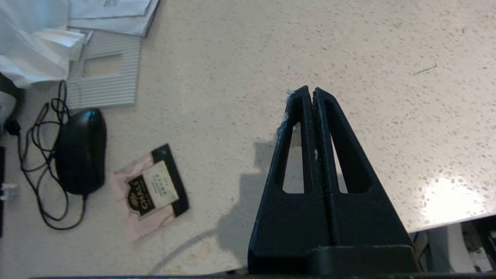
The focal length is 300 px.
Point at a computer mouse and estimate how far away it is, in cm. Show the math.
Location: (83, 133)
Edges: (78, 194), (81, 111)
Apparent size = √((81 − 78)² + (194 − 111)²) = 83 px
Physical size ≈ 11.3 cm
Depth = focal length × physical size / apparent size = 300 × 11.3 / 83 = 40.8 cm
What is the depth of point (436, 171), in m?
0.30
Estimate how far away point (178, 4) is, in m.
0.44
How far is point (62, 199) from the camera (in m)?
0.43
